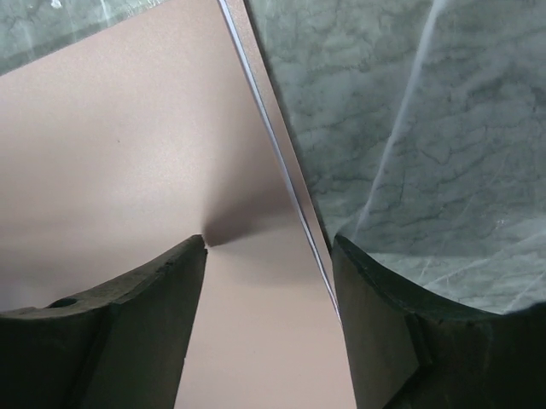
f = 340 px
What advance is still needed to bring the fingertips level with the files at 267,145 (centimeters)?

1.7

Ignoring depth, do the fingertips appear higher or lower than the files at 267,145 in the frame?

lower

